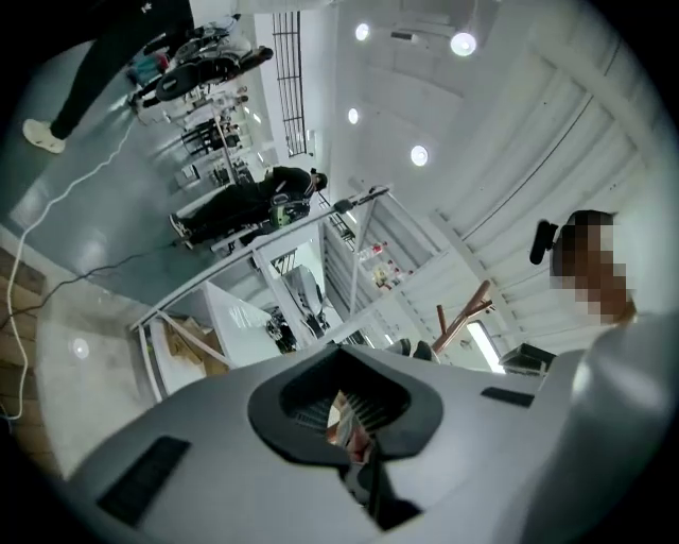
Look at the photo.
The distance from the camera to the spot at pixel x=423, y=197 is 178.0 centimetres.
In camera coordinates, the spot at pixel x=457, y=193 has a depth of 137.2 centimetres.
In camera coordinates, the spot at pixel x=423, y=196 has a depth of 177.5 centimetres.
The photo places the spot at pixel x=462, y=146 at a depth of 107.6 centimetres.
